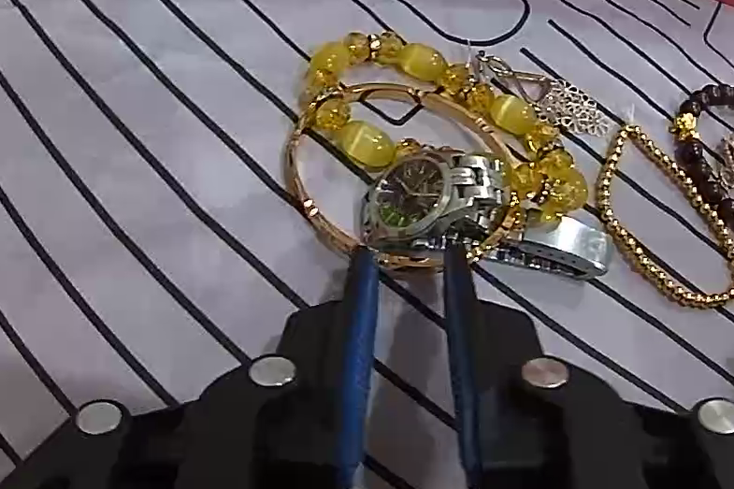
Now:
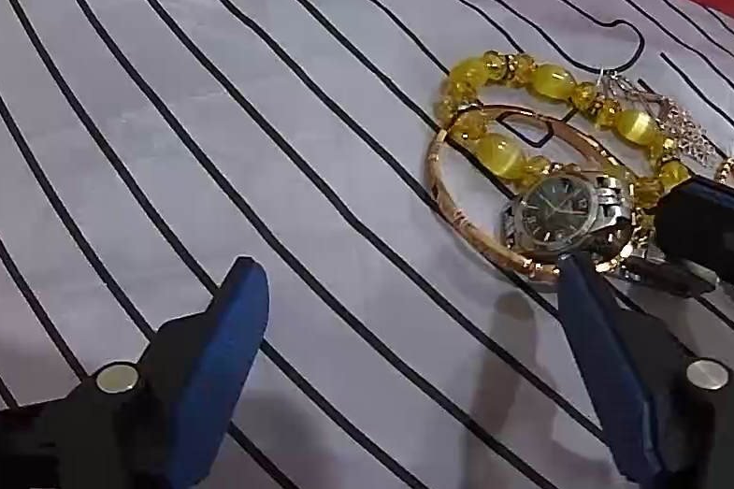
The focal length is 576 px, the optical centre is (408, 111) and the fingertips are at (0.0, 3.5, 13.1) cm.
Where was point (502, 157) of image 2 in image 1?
[362, 142]
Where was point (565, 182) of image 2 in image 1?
[422, 164]
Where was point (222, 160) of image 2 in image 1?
[75, 158]
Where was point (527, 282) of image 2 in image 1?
[383, 269]
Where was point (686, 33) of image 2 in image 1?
out of view
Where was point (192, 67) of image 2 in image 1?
[55, 72]
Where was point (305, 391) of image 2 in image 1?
[143, 378]
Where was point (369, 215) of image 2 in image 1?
[215, 206]
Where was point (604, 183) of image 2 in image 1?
[461, 163]
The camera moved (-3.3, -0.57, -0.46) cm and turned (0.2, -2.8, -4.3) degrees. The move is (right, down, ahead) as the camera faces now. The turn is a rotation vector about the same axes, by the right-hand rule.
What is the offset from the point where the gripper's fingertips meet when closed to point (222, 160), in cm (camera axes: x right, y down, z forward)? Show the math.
Same point in image 1: (75, 158)
Lens distortion: too large to triangulate
Estimated depth: about 13.8 cm
Right of the camera: about -4.7 cm
Down from the camera: about 1.2 cm
Offset = (right, down, depth) - fingertips = (-4.7, 1.2, 13.8) - (0.0, 3.5, 13.1) = (-4.7, -2.3, 0.7) cm
Between the fingers? no
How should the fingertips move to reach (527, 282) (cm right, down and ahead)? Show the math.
Same point in image 1: (383, 269)
Lens distortion: small
Corrected for the turn = (383, 269) rotated by (-0.2, 2.8, 4.3) degrees = (399, 270)
Parallax in x = 399 - 527 = -128 px
Pixels from centre = 399 - 408 = -9 px
Depth = (focal length * move right - pixels from centre * move ahead) / parallax = (576 * (-3.3) - (-9) * (-0.46)) / (-128) = (-1900.8 - 4.14) / (-128) = -1904.94 / (-128) = 14.9 cm
Right of the camera: about 3.2 cm
Down from the camera: about 4.6 cm
Offset = (right, down, depth) - fingertips = (3.2, 4.6, 14.9) - (0.0, 3.5, 13.1) = (3.2, 1.1, 1.8) cm
Between the fingers? maybe
